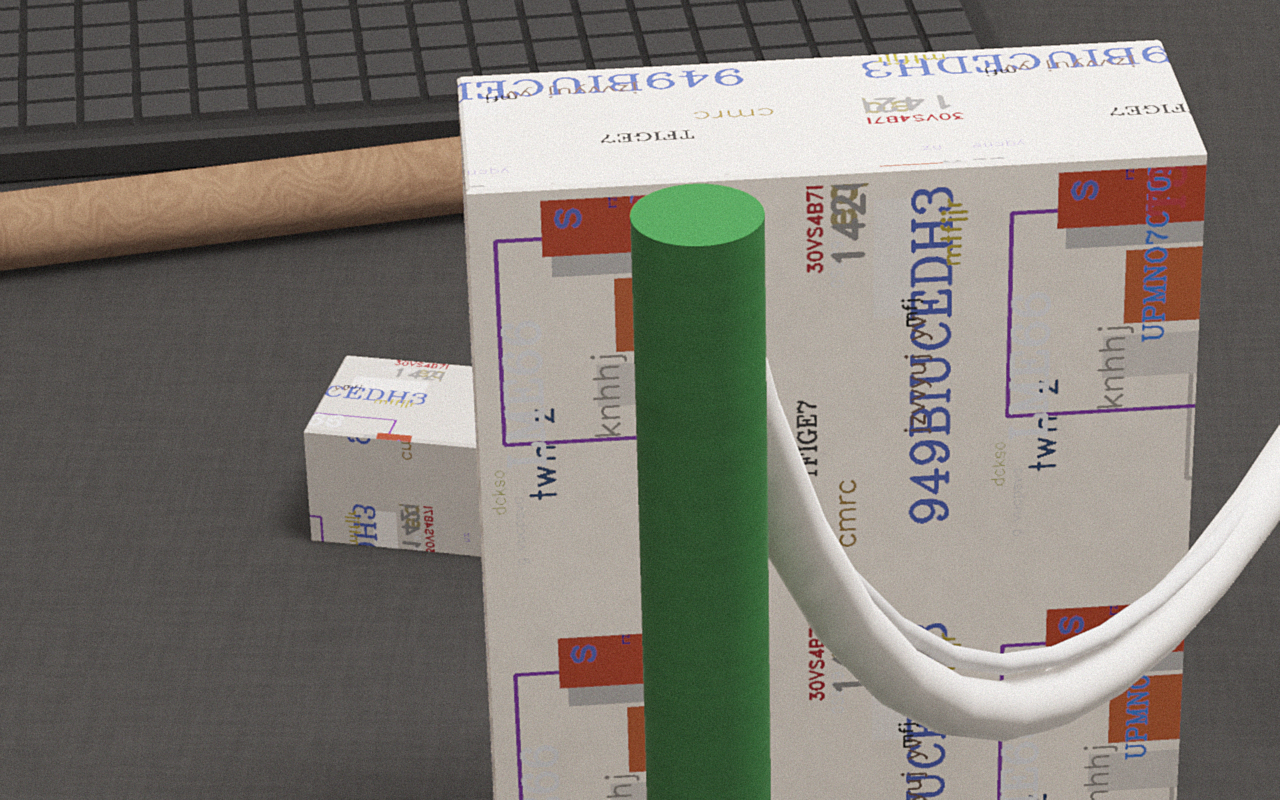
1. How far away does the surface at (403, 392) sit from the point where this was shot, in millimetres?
Maybe 1215 mm.
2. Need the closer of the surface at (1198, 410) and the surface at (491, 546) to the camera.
That's the surface at (491, 546).
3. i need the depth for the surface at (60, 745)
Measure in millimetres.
Roughly 1132 mm from the viewpoint.
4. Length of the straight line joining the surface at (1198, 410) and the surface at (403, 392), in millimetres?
Roughly 238 mm in a straight line.
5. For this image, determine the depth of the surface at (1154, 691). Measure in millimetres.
It's 1001 mm away.
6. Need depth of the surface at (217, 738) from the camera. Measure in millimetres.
About 1133 mm from the camera.
